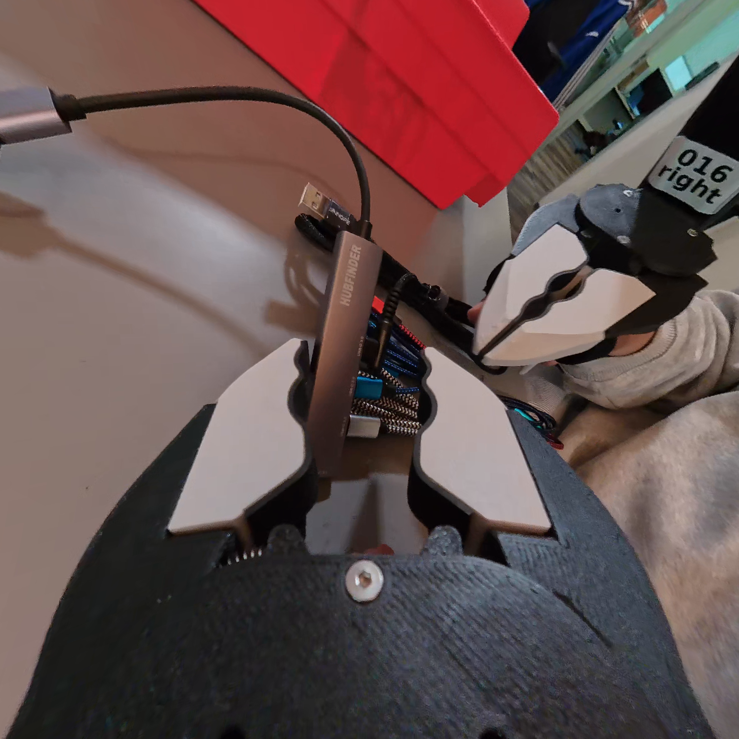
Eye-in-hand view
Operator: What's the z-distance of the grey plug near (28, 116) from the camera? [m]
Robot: That's 0.101 meters.
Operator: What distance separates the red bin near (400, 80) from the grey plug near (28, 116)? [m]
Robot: roughly 0.199 meters
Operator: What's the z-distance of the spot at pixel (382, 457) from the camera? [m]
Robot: 0.167 meters, roughly.
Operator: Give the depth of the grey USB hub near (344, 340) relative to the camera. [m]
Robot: The grey USB hub near (344, 340) sits about 0.129 meters away.
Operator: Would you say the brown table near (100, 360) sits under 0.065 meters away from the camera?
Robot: no
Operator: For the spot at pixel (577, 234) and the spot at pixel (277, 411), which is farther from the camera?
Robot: It would be the spot at pixel (577, 234).
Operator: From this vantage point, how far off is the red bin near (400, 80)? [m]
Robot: 0.204 meters from the camera.
